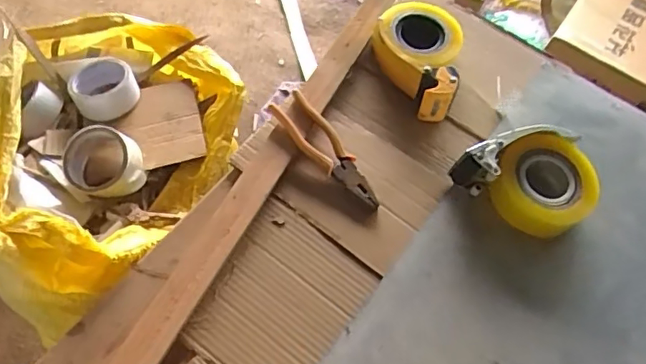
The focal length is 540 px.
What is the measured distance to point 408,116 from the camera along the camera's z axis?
748 millimetres

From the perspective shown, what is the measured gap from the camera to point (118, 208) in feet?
2.333

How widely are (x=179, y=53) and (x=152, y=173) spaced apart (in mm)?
198

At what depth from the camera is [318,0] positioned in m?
1.759

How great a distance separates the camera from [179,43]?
84.2 cm

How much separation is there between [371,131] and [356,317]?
258 mm

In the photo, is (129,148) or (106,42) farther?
(106,42)

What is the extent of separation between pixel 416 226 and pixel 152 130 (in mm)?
393

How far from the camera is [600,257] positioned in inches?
26.42

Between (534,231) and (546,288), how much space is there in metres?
0.068

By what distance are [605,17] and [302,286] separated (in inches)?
51.62

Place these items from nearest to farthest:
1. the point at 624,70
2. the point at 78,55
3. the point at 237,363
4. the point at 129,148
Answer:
the point at 237,363 → the point at 129,148 → the point at 78,55 → the point at 624,70

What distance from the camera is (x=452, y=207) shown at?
0.680 metres

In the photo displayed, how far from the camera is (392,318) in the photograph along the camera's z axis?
0.613 m

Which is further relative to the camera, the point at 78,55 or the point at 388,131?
the point at 78,55

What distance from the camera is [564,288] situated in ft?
2.119

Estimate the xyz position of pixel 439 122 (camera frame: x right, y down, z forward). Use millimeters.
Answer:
(162, -82, 749)

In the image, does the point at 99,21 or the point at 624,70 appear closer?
the point at 99,21

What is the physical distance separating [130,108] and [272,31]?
1017mm

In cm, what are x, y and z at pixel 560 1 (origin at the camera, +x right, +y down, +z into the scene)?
(76.9, -58.3, 174.9)

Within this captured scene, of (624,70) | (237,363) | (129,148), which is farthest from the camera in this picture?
(624,70)

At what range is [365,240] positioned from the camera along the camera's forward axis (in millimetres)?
654

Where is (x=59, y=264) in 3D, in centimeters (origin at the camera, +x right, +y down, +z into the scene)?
(-29.8, 9.4, 61.4)
